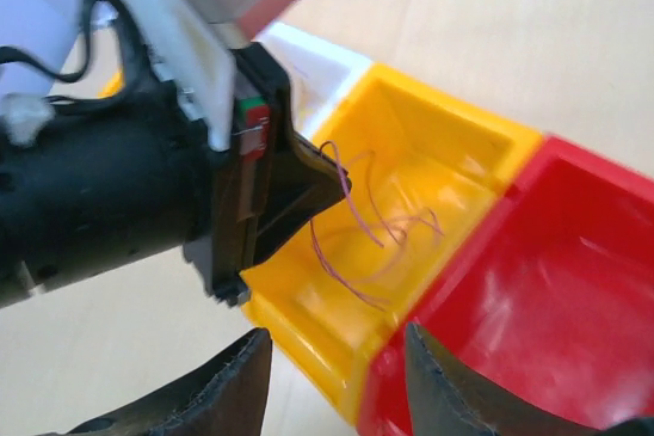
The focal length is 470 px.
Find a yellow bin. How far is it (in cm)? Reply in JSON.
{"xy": [424, 153], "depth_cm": 32.9}
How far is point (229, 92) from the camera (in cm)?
13.4
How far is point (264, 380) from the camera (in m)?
0.133
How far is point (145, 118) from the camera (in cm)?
15.2
